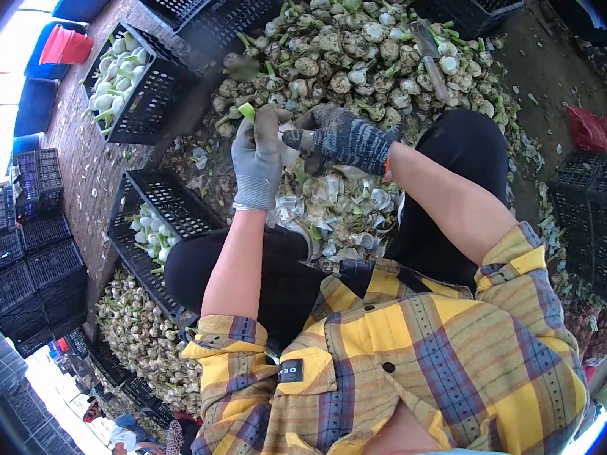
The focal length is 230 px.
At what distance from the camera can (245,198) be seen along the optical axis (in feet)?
0.888

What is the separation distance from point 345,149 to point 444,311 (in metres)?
0.198

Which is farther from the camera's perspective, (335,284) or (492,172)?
(335,284)

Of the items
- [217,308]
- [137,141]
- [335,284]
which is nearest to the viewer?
[217,308]

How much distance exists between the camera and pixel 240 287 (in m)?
0.280

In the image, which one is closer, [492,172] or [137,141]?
[492,172]

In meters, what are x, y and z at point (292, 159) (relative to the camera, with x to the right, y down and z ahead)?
(-0.014, -0.087, 0.292)

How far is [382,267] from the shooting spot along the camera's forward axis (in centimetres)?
39.0

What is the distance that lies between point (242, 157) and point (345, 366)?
258 millimetres

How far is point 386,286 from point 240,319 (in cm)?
21.8

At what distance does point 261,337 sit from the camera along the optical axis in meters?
0.290

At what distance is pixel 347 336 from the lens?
0.247 m

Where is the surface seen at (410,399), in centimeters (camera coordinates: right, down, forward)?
(8.4, 13.5, 13.2)

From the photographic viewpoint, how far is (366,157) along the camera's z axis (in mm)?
236

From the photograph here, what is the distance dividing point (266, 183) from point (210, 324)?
0.613 ft

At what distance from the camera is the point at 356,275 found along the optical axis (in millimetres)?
516

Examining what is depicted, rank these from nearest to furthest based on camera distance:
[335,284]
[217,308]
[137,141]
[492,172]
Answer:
[492,172], [217,308], [335,284], [137,141]

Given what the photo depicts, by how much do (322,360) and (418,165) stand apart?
226 mm

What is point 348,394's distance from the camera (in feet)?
0.590

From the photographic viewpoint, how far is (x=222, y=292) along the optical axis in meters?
0.277

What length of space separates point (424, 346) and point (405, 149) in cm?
20.5

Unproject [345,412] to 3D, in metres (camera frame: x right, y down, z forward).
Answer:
(0.039, 0.170, 0.162)
